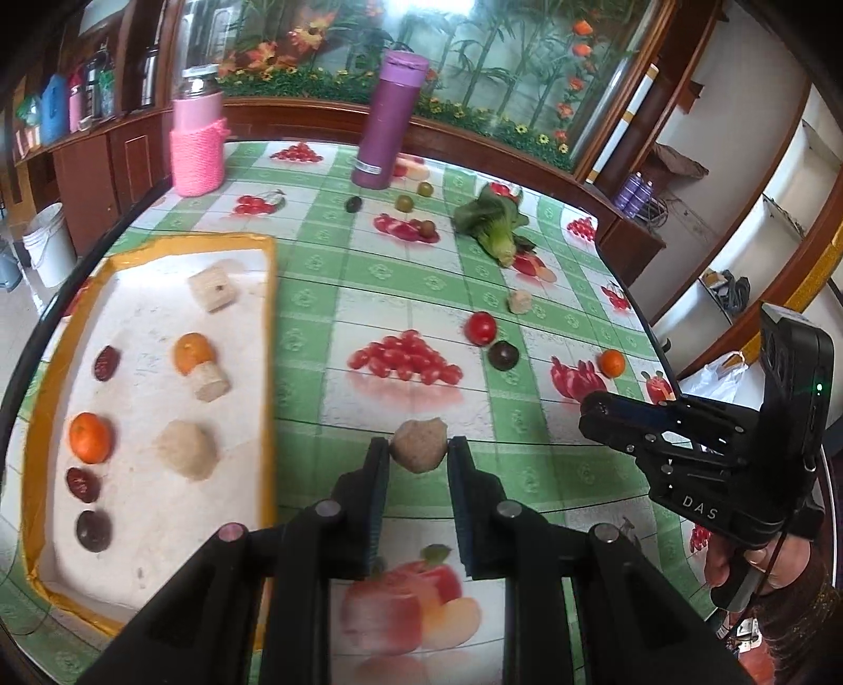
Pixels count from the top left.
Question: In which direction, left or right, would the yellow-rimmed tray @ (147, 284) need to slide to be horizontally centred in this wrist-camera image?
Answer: right

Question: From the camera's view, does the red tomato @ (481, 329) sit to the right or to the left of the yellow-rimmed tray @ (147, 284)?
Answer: right

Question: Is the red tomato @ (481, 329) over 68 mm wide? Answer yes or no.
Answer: no

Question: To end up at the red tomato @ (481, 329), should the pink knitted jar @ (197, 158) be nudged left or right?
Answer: right

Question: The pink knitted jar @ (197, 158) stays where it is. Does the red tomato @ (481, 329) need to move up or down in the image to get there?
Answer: up

